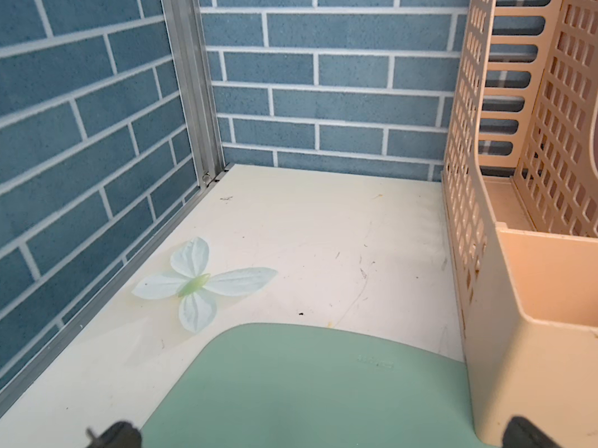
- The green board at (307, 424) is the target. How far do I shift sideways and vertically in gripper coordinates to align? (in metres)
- 0.010m left / 0.118m down
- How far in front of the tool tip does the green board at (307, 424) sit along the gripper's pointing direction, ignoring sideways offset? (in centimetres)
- approximately 7.5cm
